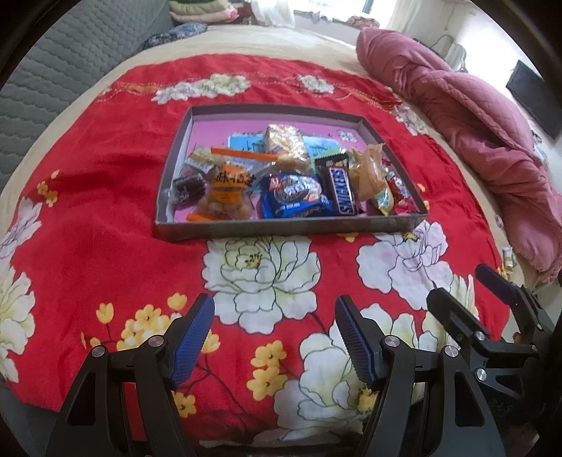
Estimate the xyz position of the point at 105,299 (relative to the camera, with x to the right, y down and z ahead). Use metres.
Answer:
(-0.148, 0.050, 0.139)

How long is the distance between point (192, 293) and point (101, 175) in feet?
0.661

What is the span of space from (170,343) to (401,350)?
0.089 meters

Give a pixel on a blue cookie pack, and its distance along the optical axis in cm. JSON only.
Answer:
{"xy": [295, 194], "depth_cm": 20.5}

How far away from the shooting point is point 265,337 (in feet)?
0.530

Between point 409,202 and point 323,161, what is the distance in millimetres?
115

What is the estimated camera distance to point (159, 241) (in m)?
0.175

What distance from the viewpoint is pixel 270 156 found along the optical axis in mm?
208

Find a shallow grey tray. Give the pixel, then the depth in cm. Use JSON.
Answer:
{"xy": [281, 226], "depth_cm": 19.2}

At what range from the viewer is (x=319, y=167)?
24.2 centimetres

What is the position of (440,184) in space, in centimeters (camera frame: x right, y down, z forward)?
(31.9, -11.1, 32.3)

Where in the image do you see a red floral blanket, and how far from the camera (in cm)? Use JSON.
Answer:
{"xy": [105, 211], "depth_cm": 19.4}

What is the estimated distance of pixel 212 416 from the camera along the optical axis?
11.4 centimetres

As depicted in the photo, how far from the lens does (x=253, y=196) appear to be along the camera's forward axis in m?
0.229

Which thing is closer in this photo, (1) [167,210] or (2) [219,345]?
(2) [219,345]

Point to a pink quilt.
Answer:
(475, 140)

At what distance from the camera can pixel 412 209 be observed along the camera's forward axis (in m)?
0.219

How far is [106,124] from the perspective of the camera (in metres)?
0.259

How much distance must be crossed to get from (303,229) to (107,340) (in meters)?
0.202

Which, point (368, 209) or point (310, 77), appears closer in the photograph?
point (368, 209)

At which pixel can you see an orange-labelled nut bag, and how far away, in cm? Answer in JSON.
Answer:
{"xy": [226, 192], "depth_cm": 18.8}

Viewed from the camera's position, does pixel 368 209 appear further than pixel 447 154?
No
